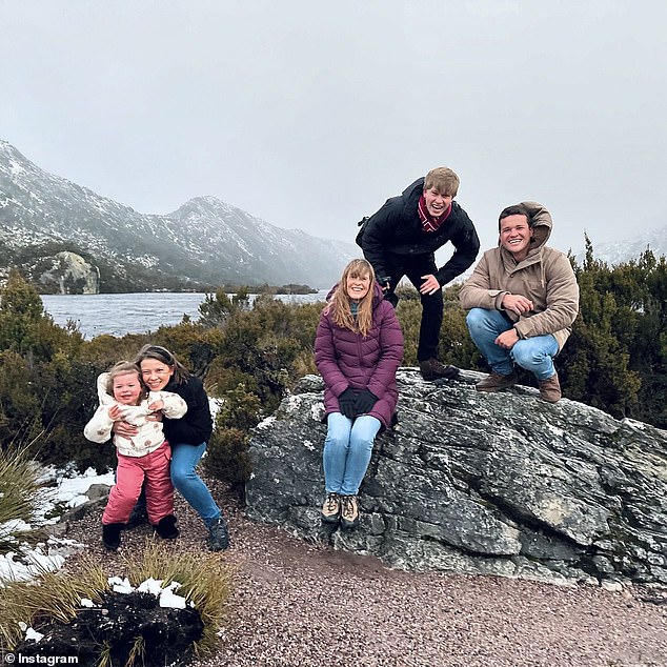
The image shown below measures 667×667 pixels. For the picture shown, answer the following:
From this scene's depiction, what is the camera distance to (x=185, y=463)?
343 cm

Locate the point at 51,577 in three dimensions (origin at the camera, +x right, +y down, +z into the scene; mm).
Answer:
(-1467, 1265, 2453)

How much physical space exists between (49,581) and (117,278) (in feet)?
217

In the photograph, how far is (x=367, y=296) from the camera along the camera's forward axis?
3.80 metres

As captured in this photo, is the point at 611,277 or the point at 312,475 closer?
the point at 312,475

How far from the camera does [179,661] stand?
2.26 metres

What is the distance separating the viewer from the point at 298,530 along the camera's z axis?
12.5 ft

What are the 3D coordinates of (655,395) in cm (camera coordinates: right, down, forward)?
(373, 71, 546)

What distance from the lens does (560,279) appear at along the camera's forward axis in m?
3.96

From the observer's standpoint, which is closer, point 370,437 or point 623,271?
point 370,437

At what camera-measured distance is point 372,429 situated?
11.5 feet

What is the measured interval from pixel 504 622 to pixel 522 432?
5.20ft

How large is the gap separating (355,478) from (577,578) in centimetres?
171

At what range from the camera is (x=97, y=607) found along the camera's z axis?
227 centimetres

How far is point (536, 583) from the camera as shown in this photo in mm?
3322

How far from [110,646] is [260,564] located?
129cm

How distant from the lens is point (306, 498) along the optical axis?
389 cm

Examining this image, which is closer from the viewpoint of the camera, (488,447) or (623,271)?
(488,447)

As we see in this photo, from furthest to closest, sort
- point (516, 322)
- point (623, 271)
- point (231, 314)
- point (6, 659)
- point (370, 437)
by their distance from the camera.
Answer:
point (231, 314) → point (623, 271) → point (516, 322) → point (370, 437) → point (6, 659)

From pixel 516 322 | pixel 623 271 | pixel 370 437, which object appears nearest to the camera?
pixel 370 437

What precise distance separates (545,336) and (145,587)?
3.41 meters

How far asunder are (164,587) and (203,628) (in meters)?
0.28

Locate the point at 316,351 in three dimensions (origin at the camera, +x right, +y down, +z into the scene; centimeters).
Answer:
(-15, 15, 395)
